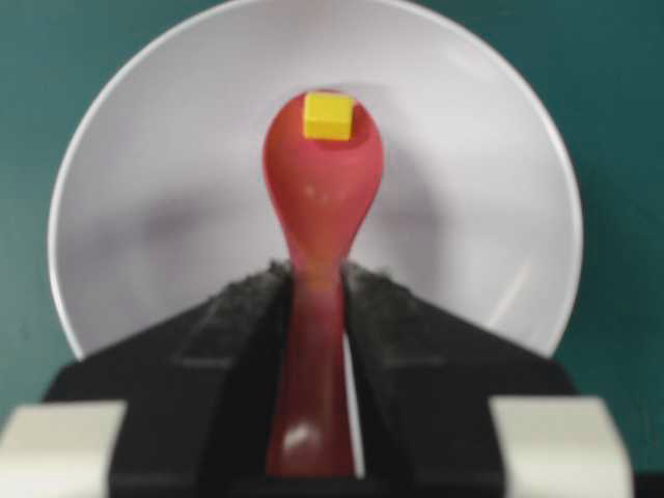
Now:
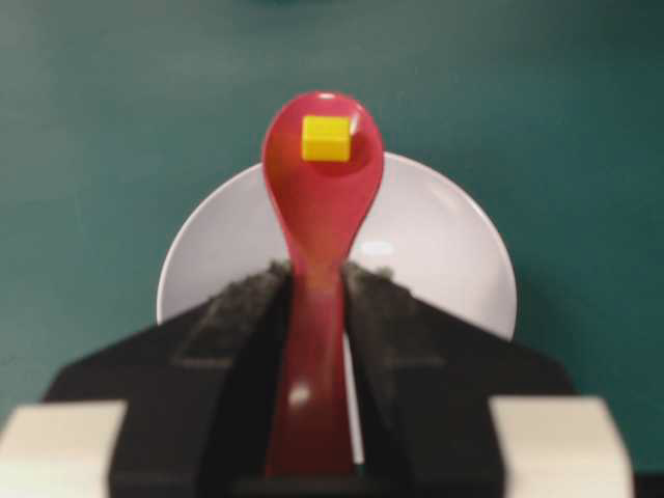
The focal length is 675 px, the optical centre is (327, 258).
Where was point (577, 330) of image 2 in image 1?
[637, 256]
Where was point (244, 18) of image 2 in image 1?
out of view
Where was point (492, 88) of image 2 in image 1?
out of view
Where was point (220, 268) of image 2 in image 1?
[152, 170]
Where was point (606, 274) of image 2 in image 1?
out of view
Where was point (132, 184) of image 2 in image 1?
[37, 27]
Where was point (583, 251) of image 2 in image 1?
[654, 143]
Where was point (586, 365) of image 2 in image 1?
[646, 306]
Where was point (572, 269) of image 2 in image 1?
[636, 168]
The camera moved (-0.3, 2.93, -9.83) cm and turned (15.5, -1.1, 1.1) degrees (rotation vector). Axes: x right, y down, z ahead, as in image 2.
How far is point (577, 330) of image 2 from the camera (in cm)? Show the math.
Match in image 1: (637, 256)
Lens distortion: small
Without the rotation = (637, 256) rotated by (-15.5, 1.1, -1.1) degrees = (666, 437)
Shift in y = 437 − 330 = 107 px
Pixels from centre = 437 − 258 = 179 px
Depth = (focal length × move down − pixels from centre × move ahead) / shift = (675 × 2.93 − 179 × (-9.83)) / 107 = (1977.75 − (-1759.57)) / 107 = 3737.32 / 107 = 34.9 cm
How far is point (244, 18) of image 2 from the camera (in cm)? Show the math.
Match in image 1: out of view, so can't triangulate
Depth by eye ≈ 49.8 cm
